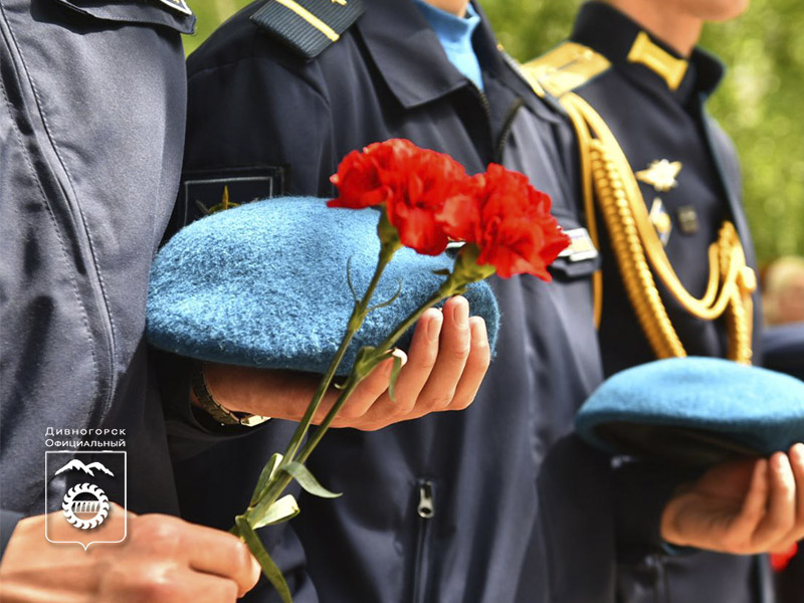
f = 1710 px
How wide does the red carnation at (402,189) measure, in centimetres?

6.5cm

